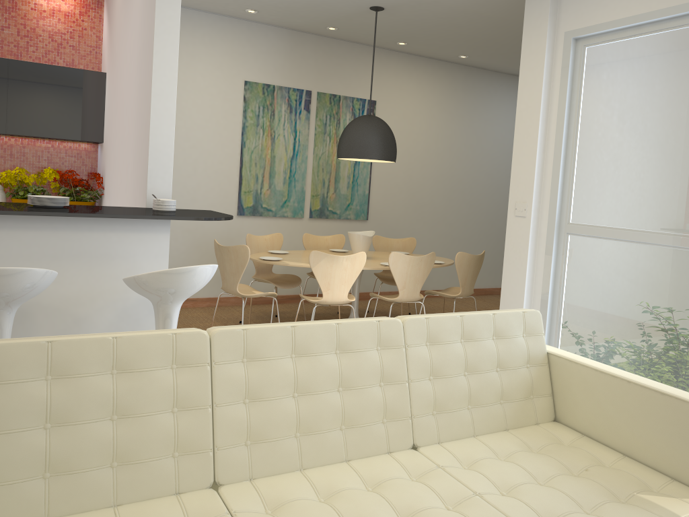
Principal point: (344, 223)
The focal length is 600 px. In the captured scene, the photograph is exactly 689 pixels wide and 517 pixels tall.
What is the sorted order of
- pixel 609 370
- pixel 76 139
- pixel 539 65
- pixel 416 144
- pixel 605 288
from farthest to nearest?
pixel 416 144, pixel 76 139, pixel 539 65, pixel 605 288, pixel 609 370

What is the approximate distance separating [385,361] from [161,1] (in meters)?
2.76

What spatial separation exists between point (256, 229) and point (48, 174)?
91.6 inches

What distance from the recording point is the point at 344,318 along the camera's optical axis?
654cm

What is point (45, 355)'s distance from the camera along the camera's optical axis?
5.71 feet

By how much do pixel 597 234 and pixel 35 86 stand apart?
4.88 m

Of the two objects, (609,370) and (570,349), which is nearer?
(609,370)

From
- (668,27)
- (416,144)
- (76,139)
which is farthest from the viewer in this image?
(416,144)

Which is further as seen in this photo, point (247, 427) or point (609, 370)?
point (609, 370)

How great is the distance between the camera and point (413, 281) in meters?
5.30

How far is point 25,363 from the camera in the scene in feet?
5.62

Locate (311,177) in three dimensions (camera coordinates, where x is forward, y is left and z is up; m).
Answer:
(7.13, 0.40, 0.55)

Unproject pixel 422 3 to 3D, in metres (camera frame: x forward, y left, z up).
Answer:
(5.61, -0.74, 2.07)

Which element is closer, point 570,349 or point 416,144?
point 570,349

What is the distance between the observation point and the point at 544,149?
463 centimetres

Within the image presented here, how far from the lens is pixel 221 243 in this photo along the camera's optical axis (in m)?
6.66

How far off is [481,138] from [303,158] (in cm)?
279

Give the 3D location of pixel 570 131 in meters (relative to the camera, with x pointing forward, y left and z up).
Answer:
(4.50, -1.71, 0.69)

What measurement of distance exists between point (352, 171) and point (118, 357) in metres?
5.70

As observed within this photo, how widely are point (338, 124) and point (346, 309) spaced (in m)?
2.22

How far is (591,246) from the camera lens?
432 cm

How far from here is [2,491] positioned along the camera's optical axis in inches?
64.0

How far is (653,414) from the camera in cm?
228
